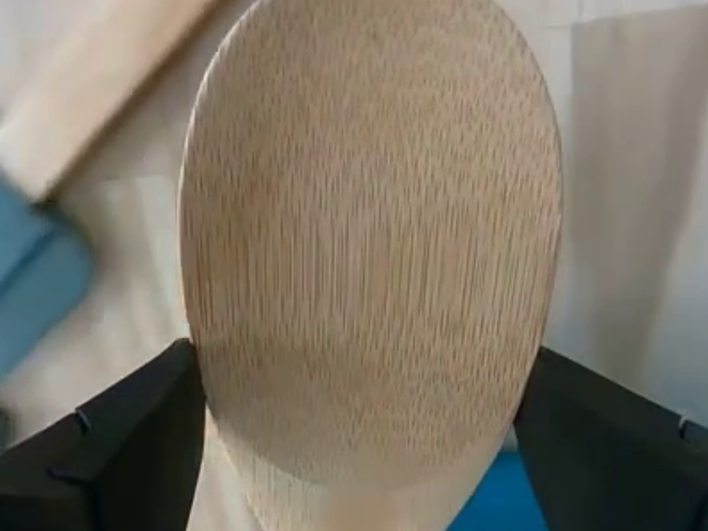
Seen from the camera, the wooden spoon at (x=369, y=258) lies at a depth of 0.086 meters.
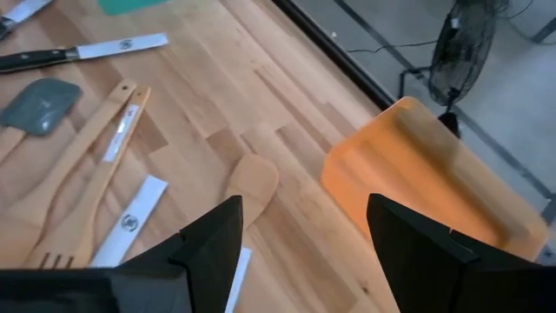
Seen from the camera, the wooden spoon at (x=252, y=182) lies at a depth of 0.381 meters.
